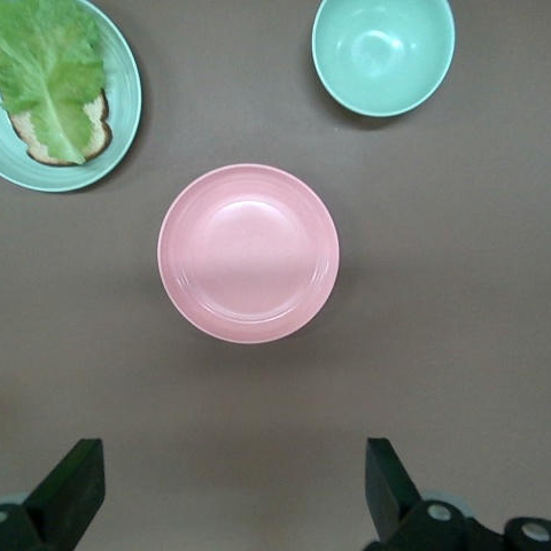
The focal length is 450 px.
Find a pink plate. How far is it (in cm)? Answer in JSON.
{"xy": [250, 254], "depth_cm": 50.7}
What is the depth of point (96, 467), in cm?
14.5
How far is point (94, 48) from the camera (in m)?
0.455
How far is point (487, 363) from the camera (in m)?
0.532
